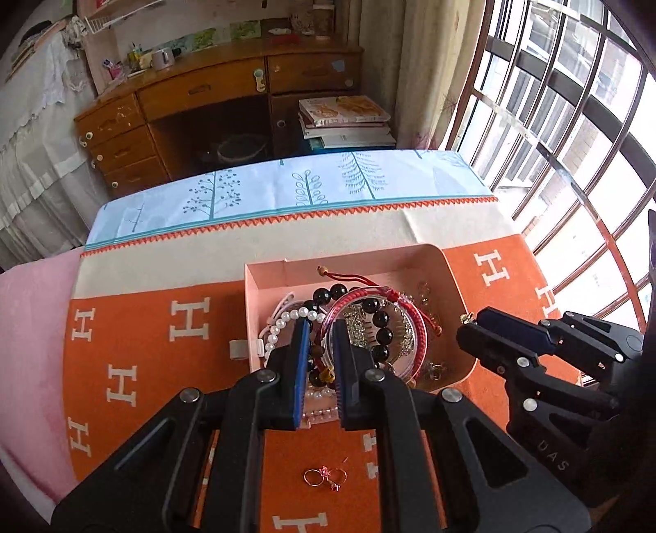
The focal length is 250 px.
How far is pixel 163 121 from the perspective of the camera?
2.560ft

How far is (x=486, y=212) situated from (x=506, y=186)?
4.174ft

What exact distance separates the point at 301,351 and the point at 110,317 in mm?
270

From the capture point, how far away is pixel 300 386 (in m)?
0.075

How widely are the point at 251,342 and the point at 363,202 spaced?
0.218m

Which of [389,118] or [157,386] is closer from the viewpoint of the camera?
[157,386]

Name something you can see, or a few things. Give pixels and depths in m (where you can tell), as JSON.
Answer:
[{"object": "red cord bracelet", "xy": [414, 323]}, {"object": "pink cover", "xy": [29, 328]}, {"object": "pink tray", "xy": [446, 267], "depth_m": 0.206}, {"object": "wooden desk", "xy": [213, 94], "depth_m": 0.702}]

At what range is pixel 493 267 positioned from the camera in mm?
257

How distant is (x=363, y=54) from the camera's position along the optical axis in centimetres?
69.9

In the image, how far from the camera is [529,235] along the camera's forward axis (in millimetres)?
1247

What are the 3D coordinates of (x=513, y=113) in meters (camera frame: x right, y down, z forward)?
(0.515, -0.385, 0.442)

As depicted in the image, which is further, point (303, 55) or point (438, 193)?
point (303, 55)

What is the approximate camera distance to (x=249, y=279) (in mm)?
200

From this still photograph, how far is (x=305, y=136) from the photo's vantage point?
0.674 m

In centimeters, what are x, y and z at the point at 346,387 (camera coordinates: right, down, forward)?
(0.8, 4.3, 7.4)

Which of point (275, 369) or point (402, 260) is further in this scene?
point (402, 260)

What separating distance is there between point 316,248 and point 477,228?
217mm

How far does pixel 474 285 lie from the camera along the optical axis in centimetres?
24.4
